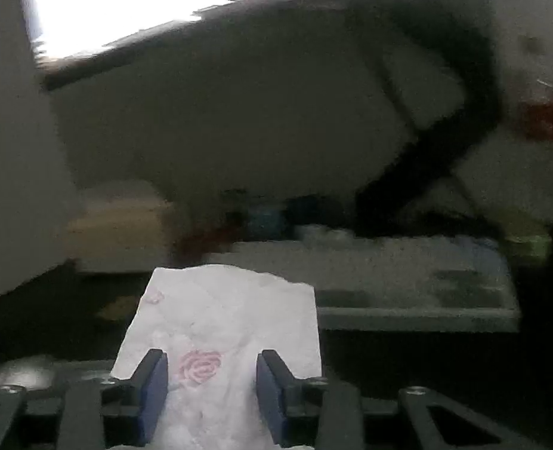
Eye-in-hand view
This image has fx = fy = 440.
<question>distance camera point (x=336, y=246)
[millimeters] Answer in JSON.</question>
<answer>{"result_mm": 446}</answer>
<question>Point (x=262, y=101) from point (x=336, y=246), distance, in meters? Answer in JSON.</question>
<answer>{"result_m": 0.272}</answer>
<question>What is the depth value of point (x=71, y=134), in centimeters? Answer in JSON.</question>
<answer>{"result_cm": 73.6}</answer>
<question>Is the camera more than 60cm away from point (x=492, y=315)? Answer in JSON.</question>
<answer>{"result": false}</answer>
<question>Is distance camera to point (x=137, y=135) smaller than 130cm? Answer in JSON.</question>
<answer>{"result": true}</answer>
